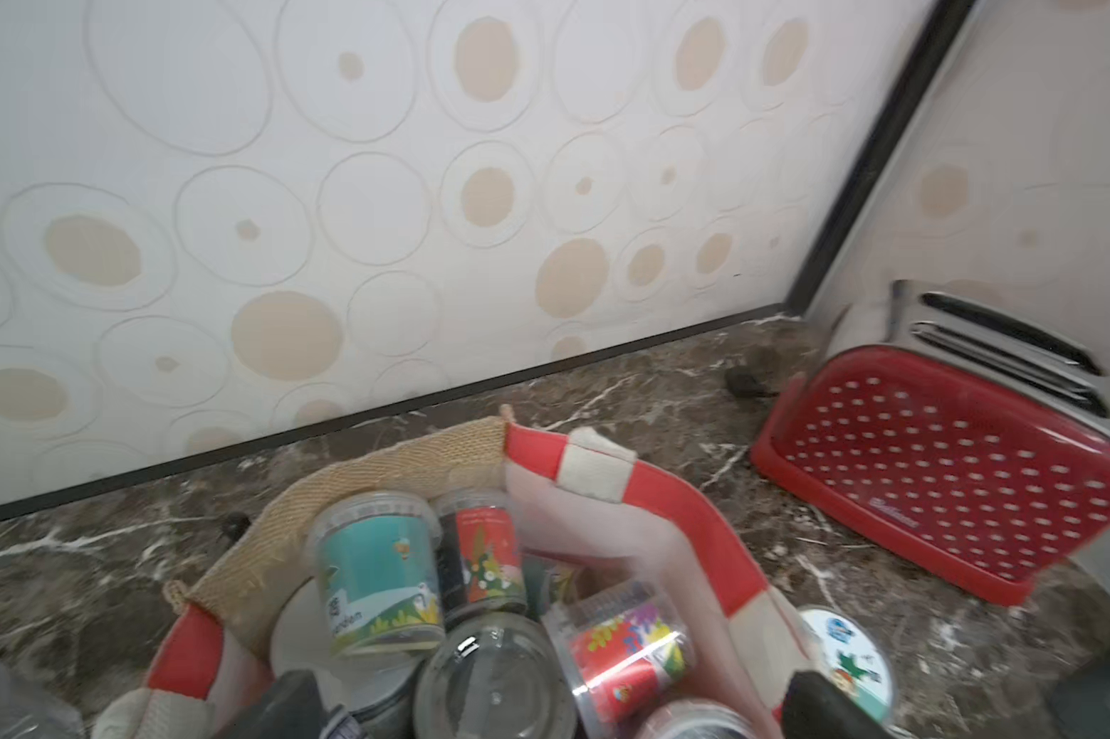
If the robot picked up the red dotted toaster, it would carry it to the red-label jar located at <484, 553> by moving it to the left in the frame.
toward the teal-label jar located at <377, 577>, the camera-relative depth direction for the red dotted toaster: closer
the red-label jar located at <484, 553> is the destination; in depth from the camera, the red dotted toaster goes closer
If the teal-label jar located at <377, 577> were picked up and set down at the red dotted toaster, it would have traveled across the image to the right.
